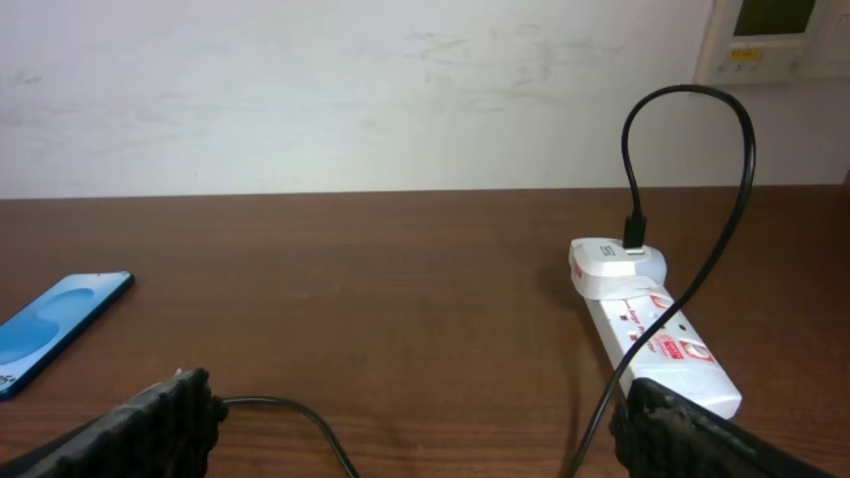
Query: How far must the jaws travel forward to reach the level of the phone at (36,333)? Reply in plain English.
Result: The forward distance from the fingertips along the gripper's axis to the phone at (36,333) is 22.5 cm.
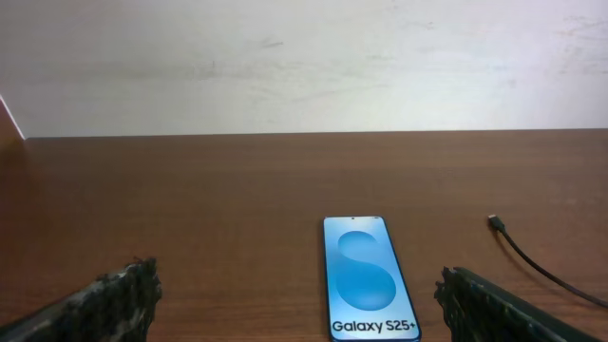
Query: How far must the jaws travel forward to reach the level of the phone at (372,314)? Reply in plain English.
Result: The forward distance from the fingertips along the gripper's axis to the phone at (372,314) is 11.5 cm.
